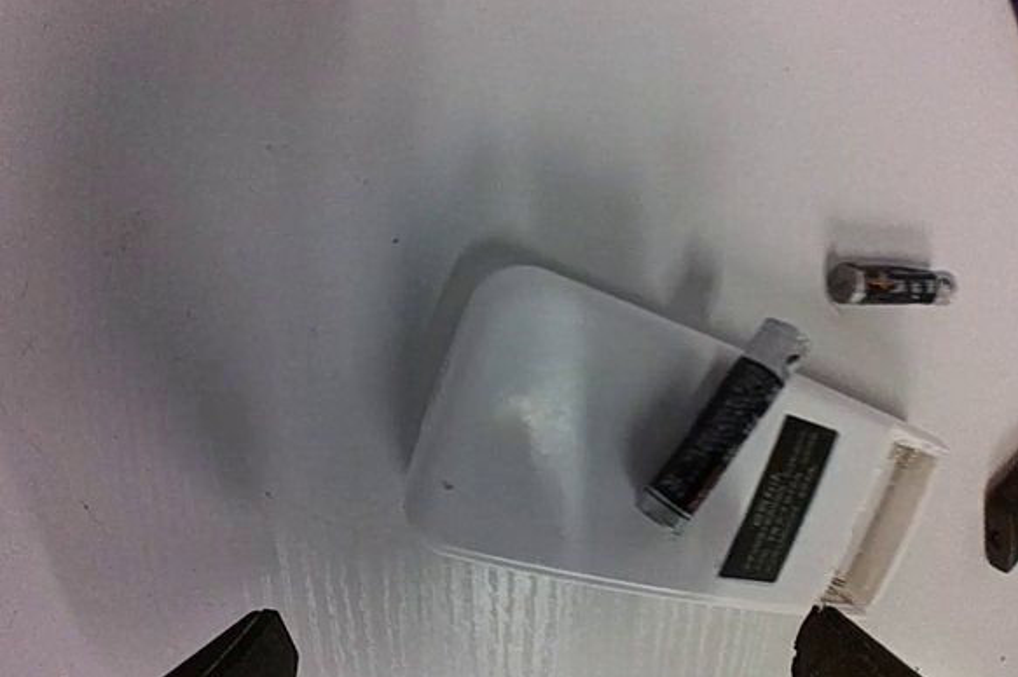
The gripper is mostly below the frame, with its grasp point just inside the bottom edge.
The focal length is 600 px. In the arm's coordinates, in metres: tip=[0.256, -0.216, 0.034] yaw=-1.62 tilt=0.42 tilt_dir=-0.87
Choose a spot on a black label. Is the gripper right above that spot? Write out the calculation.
Black label: at (797, 463)
Spot straight below the gripper: (497, 571)
Error right in the image: about 0.060 m
Error up in the image: about 0.025 m
Image right, in the arm's axes = (cos(yaw), sin(yaw)) = (cos(-1.62), sin(-1.62)) = (-0.049, -0.999)
Image up, in the arm's axes = (-sin(yaw), cos(yaw)) = (0.999, -0.049)
Move = error right * image right + error up * image up = 0.060 * (-0.049, -0.999) + 0.025 * (0.999, -0.049) = (0.022, -0.061) m
Target = tip + move = (0.256, -0.216) + (0.022, -0.061) = (0.278, -0.277) m
Length of the move = sqrt(0.022^2 + (-0.061)^2) = 0.065 m
Lined up (within 0.02 m)? 0.065 >= 0.02, so no
